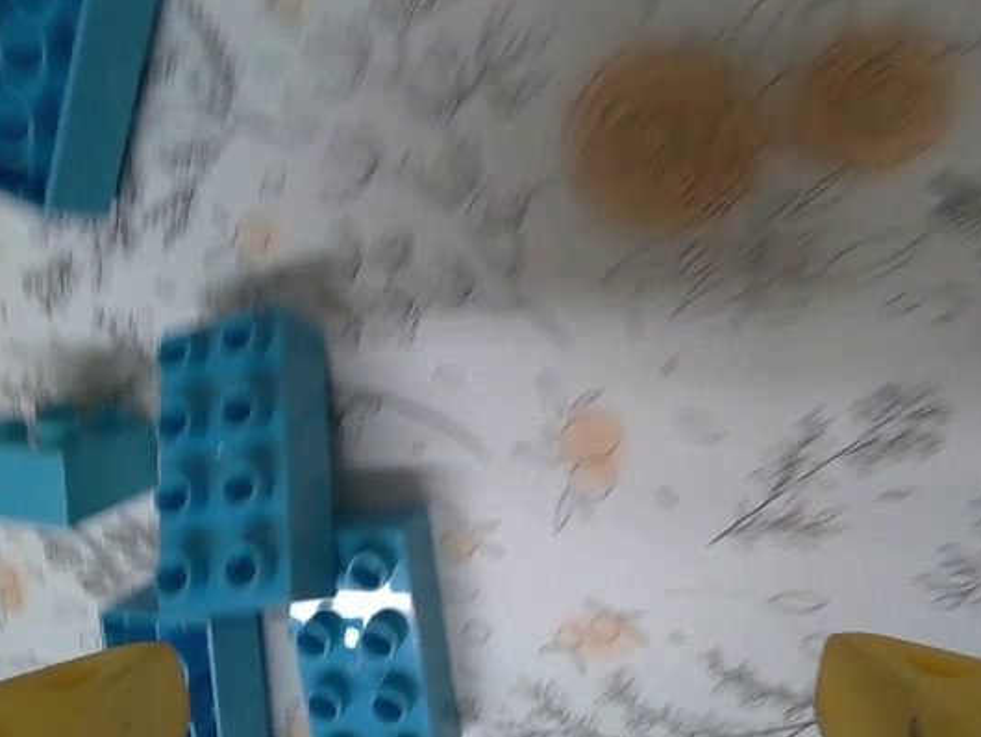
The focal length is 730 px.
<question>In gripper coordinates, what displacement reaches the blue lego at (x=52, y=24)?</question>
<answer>left by 9.4 cm / up by 7.9 cm / forward by 10.2 cm</answer>
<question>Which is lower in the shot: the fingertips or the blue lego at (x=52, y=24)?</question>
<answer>the fingertips</answer>
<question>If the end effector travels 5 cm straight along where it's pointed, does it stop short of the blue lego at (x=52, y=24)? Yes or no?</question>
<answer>yes</answer>
